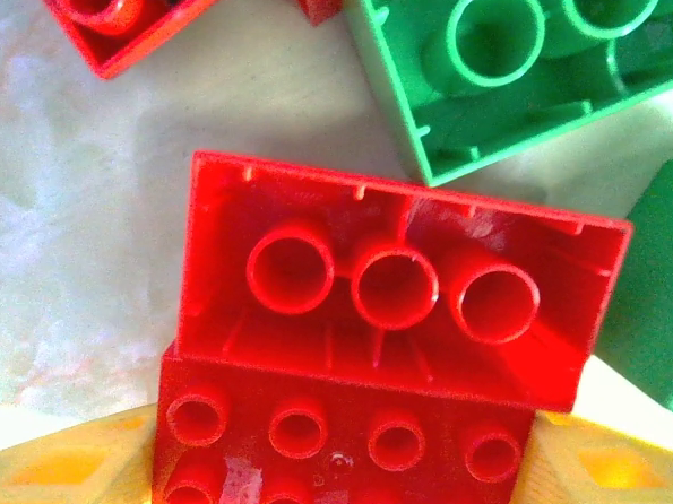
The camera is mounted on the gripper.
Looking at this photo, what's the depth of the upturned green lego at (509, 67) in m? Somewhere near 0.065 meters.
How far away from the viewer does the studded red lego at (339, 440) sit in m? Close to 0.075 meters.
Give me the depth of pixel (72, 211). (Unit: m) About 0.086 meters from the camera.
Distance, the studded red lego at (339, 440) to the upturned red lego at (396, 293) in m? The distance is about 0.027 meters.
What's the z-distance of pixel (360, 77) from the camera in m? Depth: 0.081 meters.
